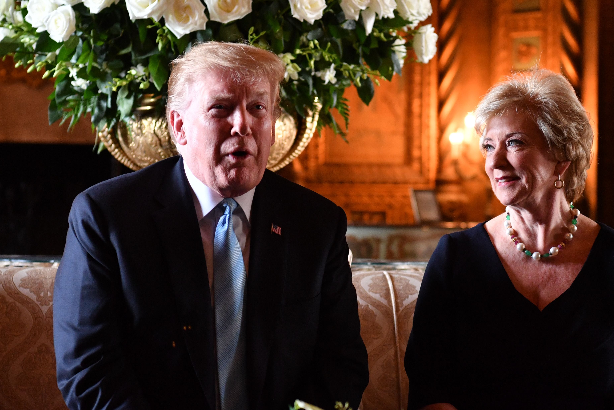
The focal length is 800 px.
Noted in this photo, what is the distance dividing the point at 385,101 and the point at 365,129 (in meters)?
0.38

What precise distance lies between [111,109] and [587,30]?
23.9ft

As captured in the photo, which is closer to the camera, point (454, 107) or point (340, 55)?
point (340, 55)

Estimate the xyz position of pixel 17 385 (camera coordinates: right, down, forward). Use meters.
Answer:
(-0.83, 0.52, 2.30)

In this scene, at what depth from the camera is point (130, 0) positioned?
187 centimetres

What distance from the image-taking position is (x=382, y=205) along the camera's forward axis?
8861 mm

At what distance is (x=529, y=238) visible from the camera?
2.07 metres

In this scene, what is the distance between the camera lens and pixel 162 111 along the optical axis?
2.16 m

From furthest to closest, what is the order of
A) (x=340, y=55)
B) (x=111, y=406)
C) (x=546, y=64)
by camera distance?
(x=546, y=64) > (x=340, y=55) > (x=111, y=406)

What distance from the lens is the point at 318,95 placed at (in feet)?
7.20

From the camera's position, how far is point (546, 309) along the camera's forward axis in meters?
1.94

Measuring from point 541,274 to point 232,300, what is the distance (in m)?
0.79

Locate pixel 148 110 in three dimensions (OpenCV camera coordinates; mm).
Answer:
(-419, -250, 2151)

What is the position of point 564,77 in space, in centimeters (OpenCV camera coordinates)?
(65, -32, 201)

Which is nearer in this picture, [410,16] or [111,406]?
[111,406]

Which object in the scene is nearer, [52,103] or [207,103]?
[207,103]

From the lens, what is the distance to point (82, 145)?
26.7 ft

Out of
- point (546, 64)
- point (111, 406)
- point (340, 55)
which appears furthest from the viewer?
point (546, 64)

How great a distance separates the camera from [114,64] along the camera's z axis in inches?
80.5

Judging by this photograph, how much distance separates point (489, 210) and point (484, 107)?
6926 millimetres

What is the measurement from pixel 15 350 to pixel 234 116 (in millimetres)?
1085

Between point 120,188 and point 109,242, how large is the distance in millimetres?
137

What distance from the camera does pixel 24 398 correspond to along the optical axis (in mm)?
2297
